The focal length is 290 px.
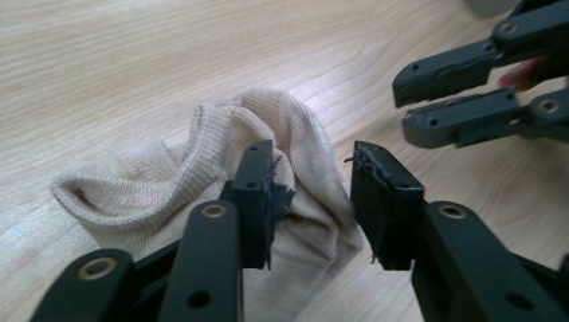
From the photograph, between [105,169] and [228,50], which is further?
[228,50]

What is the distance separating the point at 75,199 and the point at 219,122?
47 millimetres

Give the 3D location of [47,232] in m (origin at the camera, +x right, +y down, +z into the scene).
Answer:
(-0.086, 0.026, 0.104)

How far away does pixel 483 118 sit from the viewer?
11.2cm

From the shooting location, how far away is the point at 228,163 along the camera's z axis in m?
0.101

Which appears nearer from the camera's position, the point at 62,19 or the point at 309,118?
the point at 309,118

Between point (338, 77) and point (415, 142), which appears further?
point (338, 77)

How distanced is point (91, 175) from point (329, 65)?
0.128m

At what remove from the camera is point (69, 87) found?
120 millimetres

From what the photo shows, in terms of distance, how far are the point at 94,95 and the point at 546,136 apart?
0.181 meters

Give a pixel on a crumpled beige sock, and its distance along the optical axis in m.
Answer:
[201,167], 0.091 m

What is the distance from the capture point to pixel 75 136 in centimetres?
11.6

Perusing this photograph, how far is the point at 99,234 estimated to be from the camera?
88 mm

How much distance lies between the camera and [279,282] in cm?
10.2

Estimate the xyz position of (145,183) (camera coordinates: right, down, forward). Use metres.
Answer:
(-0.046, 0.007, 0.095)

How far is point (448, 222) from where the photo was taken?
6.6cm

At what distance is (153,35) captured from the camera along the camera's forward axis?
0.453 ft
